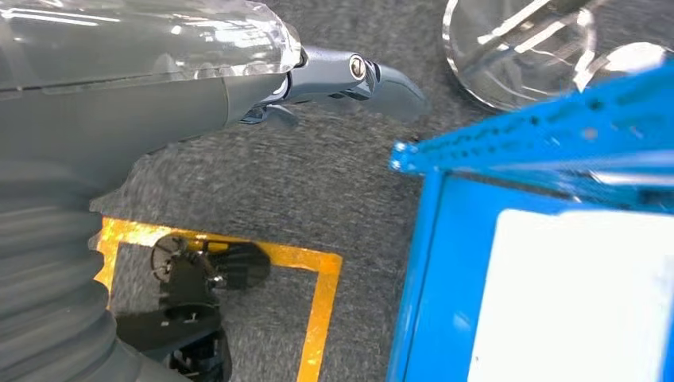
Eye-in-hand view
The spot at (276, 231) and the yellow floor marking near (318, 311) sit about 14.2 cm from each other.
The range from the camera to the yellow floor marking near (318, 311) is 54.1 cm.
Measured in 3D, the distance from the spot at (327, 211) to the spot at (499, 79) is 34.5 cm.
